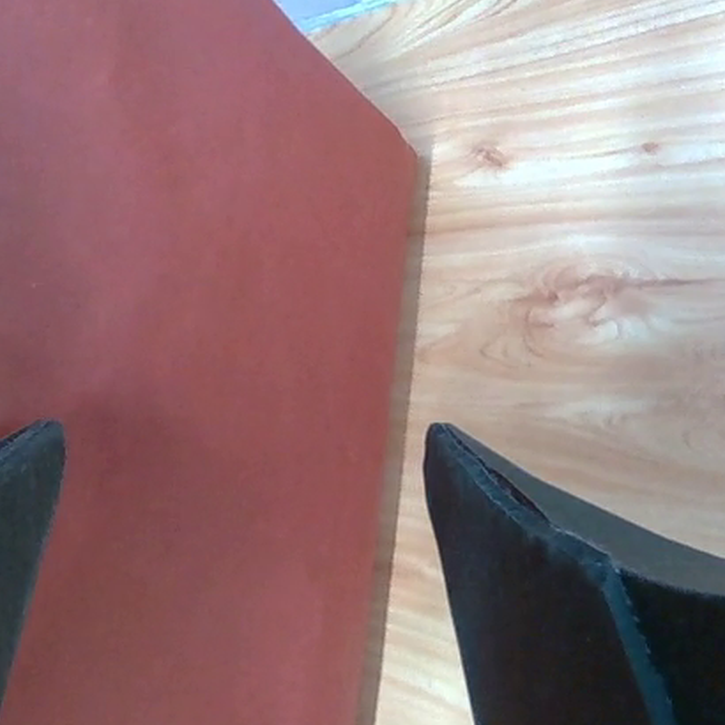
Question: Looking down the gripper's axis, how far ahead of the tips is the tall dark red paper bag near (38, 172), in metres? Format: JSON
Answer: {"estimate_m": 0.039}

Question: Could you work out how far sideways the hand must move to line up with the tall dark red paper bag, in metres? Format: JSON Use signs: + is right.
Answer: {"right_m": -0.042}

